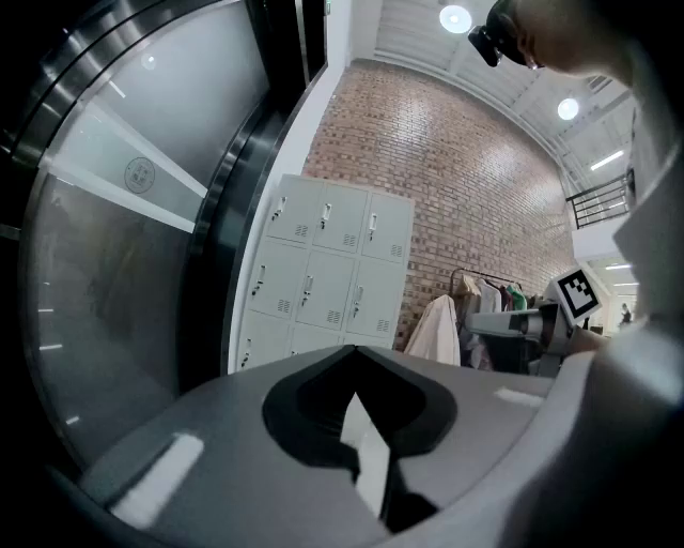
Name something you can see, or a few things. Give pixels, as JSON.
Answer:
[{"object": "lockers", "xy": [327, 284]}]

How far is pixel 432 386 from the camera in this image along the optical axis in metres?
0.053
